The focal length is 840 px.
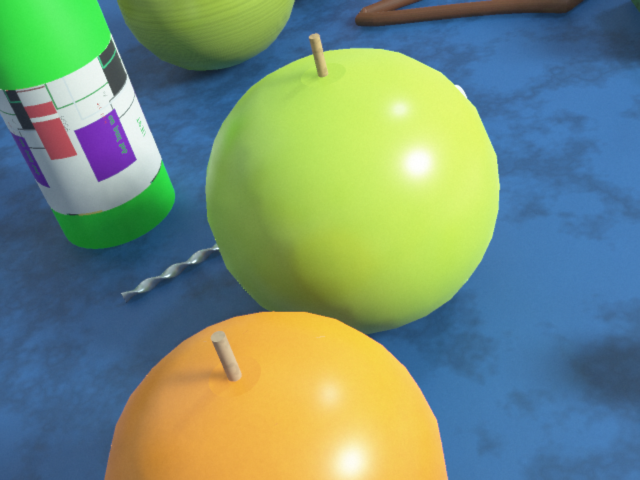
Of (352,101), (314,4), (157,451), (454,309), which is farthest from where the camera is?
(314,4)

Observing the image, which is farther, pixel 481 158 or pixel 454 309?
pixel 454 309

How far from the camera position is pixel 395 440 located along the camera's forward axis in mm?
144

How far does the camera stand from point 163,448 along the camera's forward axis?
0.467 feet

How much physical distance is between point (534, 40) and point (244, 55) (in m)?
0.12

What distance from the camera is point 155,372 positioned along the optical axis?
159 mm

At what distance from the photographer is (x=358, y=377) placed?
0.486 ft

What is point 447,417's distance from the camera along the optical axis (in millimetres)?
205

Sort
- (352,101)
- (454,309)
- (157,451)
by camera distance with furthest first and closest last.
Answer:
(454,309), (352,101), (157,451)

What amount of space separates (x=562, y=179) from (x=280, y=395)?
0.15 m

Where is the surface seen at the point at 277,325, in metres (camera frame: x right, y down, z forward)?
(-0.008, 0.016, 0.158)

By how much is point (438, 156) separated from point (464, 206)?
0.01 m

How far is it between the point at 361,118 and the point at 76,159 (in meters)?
0.12

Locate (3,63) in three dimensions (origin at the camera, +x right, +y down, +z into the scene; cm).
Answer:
(-9.3, -5.2, 24.6)

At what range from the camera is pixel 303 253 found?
192 millimetres

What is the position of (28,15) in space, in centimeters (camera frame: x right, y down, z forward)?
(-8.4, -6.4, 24.2)

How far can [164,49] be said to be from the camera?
34.9 centimetres

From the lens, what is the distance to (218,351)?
0.463 feet

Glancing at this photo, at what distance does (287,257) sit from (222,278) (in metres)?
0.07

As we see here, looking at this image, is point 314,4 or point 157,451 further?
point 314,4

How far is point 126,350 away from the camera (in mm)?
249

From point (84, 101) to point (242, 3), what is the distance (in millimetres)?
101
